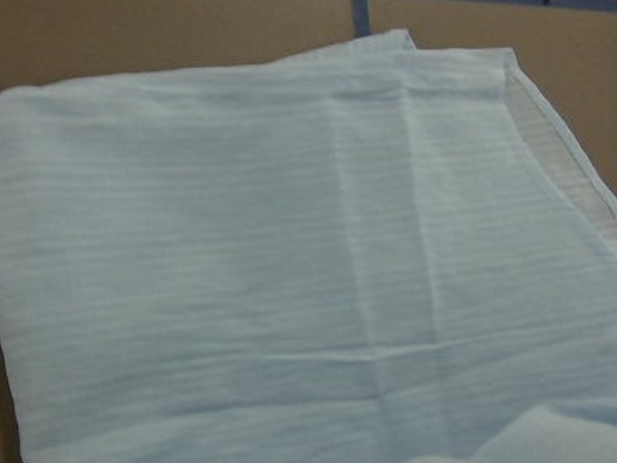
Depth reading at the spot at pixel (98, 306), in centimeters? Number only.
36.5
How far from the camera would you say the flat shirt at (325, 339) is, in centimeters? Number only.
39.2
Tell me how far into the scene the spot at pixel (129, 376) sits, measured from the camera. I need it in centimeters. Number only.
35.9
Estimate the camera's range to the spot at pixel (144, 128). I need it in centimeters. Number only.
40.0
